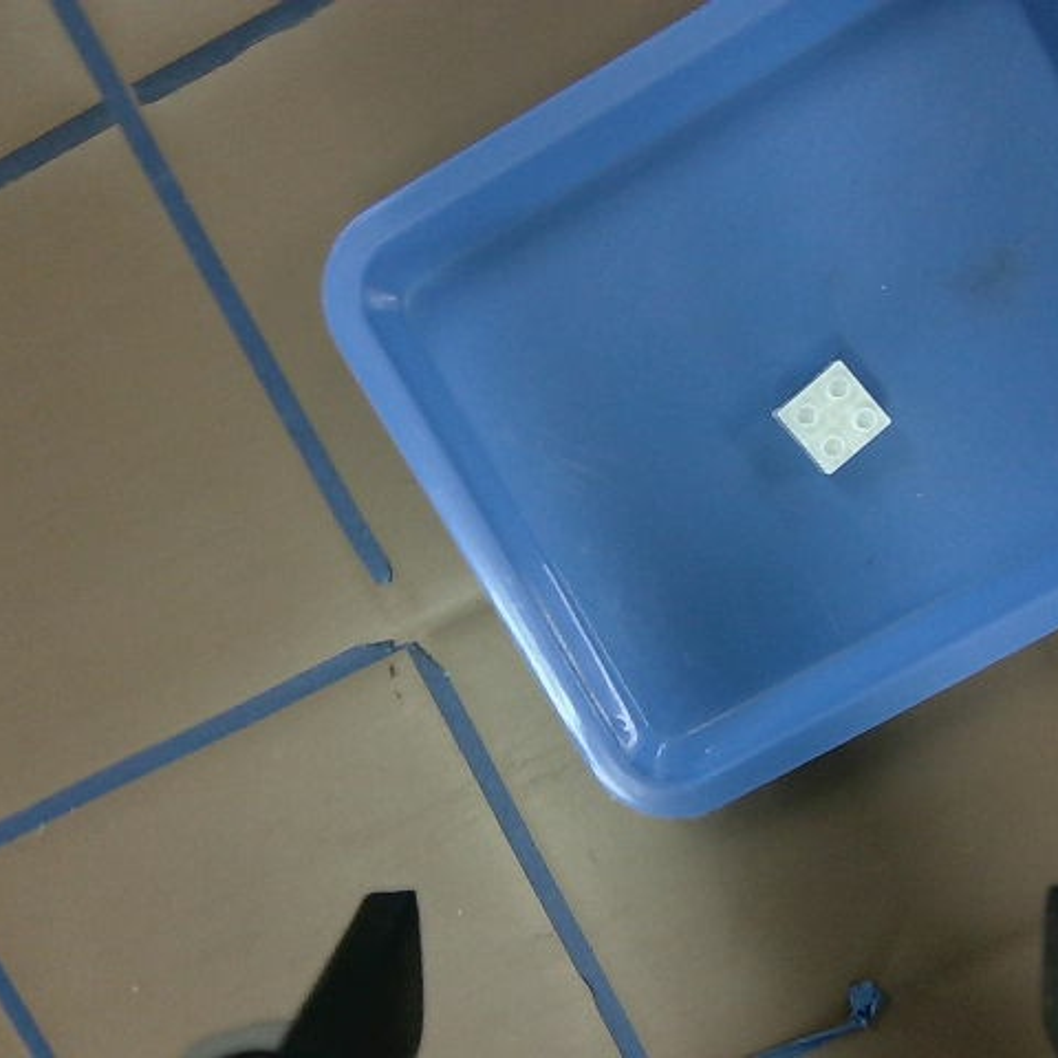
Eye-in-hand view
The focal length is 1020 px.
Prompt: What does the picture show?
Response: A blue plastic tray holding one small whitish block with four studs sits on a brown surface marked with blue tape, with dark gripper tips at the bottom edge.

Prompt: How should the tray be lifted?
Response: Hold it by the rim and keep it level so that nothing inside slides.

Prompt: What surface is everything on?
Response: A brown surface with blue tape lines

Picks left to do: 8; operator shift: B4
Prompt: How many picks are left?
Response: There are 8 picks left to do.

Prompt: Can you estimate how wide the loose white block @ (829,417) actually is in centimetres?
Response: 3.2 cm

